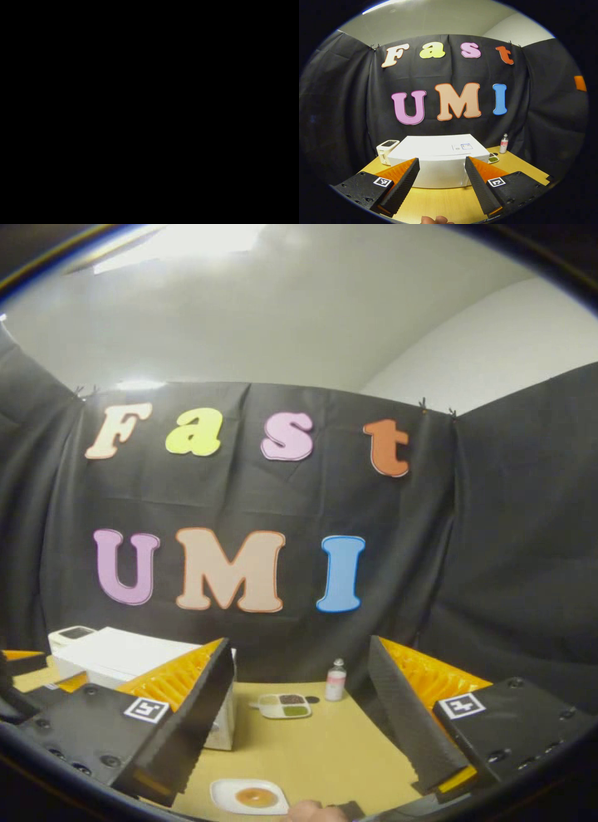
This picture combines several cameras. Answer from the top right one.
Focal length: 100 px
<question>Could you work out the distance between the small bottle at <504, 143> and the white microwave oven at <439, 160> (metres)?</question>
<answer>Roughly 0.547 m.</answer>
<question>How far back from the lens is the white microwave oven at <439, 160> (metres)?</question>
<answer>Roughly 0.292 m.</answer>
<question>Guess how far the small bottle at <504, 143> is from the lens. Give it in metres.</question>
<answer>Roughly 0.609 m.</answer>
